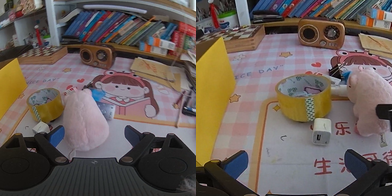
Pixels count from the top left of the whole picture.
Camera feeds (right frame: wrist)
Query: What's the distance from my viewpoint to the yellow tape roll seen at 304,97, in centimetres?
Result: 21.7 cm
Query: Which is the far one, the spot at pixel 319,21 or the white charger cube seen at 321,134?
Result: The spot at pixel 319,21
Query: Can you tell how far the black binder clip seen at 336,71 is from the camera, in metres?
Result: 0.334 m
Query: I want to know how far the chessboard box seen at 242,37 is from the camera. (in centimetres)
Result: 44.8 cm
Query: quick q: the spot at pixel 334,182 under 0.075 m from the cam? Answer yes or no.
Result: No
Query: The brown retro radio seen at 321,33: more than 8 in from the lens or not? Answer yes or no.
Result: Yes
